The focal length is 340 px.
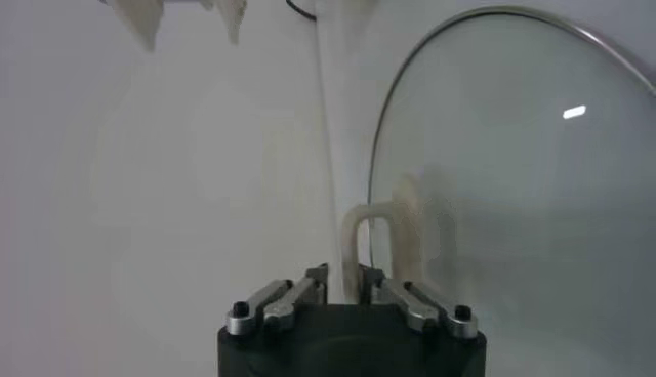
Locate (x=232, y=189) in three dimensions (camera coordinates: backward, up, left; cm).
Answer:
(-50.5, 0.1, 14.6)

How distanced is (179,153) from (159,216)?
0.10 meters

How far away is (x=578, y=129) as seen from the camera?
0.426 ft

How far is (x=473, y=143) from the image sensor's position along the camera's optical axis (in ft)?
0.63

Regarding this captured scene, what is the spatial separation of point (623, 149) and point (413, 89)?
15.1cm

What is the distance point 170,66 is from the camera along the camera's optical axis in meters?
0.50

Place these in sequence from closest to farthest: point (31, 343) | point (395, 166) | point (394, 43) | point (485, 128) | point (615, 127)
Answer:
1. point (615, 127)
2. point (485, 128)
3. point (394, 43)
4. point (395, 166)
5. point (31, 343)

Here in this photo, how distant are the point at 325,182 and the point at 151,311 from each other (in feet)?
1.02

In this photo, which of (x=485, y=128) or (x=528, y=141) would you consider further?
(x=485, y=128)

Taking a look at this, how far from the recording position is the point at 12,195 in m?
0.44

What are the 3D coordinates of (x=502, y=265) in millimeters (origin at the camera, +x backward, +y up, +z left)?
(-179, -40, -92)

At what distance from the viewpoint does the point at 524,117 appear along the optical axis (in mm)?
154

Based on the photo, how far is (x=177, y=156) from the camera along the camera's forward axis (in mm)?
491

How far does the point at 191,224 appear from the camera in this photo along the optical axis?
49.0 centimetres

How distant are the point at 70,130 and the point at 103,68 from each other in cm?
9.9

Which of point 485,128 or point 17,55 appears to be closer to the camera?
point 485,128

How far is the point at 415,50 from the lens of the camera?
23.5 cm
